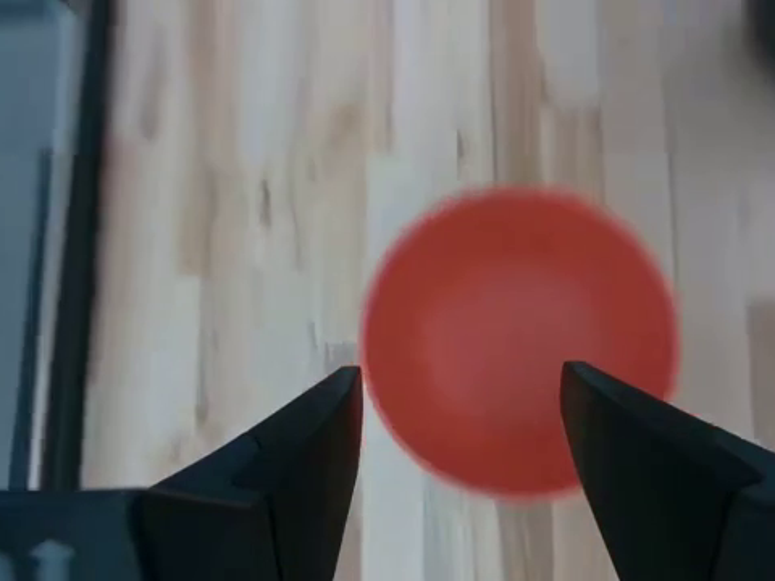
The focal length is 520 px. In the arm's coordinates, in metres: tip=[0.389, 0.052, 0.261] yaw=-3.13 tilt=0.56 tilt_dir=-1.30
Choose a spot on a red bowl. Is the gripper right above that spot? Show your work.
Red bowl: pixel (519, 341)
Spot straight below the gripper: (484, 393)
Offset right in the picture ≈ 0.021 m
Offset up in the picture ≈ 0.032 m
Picture right, in the arm's axes = (cos(yaw), sin(yaw)) = (cos(-3.13), sin(-3.13)) = (-1.000, -0.012)
Picture up, in the arm's axes = (-sin(yaw), cos(yaw)) = (0.012, -1.000)
Move = offset right × picture right + offset up × picture up = 0.021 × (-1.000, -0.012) + 0.032 × (0.012, -1.000) = (-0.021, -0.032) m
New position = tip + move = (0.389, 0.052) + (-0.021, -0.032) = (0.368, 0.020) m
Distance to move = √((-0.021)² + (-0.032)²) = 0.038 m
Lined up (within 0.02 m)? 0.038 ≥ 0.02, so no
